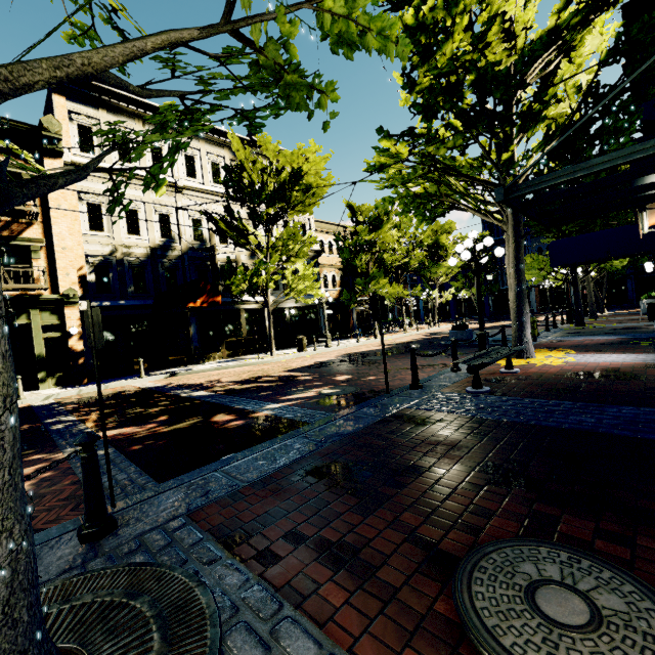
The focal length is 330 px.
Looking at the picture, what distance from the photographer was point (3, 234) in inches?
519

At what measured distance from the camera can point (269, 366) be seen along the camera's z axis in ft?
48.8

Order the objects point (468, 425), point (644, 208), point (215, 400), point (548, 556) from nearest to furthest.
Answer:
point (548, 556) < point (468, 425) < point (644, 208) < point (215, 400)

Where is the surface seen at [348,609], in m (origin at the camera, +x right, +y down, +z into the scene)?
(0.12, 1.60, 1.86)

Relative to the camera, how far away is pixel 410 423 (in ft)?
16.0

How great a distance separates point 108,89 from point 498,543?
22.3 meters

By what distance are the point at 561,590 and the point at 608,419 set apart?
3.33 m

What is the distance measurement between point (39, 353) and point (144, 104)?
13460 mm

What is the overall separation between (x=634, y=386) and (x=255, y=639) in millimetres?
6770

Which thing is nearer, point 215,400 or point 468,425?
point 468,425

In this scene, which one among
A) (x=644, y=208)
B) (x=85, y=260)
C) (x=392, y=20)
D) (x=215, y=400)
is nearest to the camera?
(x=392, y=20)

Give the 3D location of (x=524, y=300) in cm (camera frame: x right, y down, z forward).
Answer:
(537, -74, 893)

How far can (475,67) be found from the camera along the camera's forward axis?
5508 mm

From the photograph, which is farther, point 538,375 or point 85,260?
point 85,260

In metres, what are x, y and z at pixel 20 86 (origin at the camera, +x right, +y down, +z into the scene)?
(-1.43, -1.13, 1.53)

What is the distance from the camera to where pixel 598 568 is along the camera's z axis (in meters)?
1.89

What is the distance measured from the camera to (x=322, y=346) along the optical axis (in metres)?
22.0

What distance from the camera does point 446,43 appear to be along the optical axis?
18.8ft

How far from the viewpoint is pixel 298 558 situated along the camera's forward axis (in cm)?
231

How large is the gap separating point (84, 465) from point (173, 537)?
3.22 ft

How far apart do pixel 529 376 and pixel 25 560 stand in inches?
316

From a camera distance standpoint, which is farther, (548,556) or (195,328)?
(195,328)

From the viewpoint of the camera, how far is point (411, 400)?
6.04 m
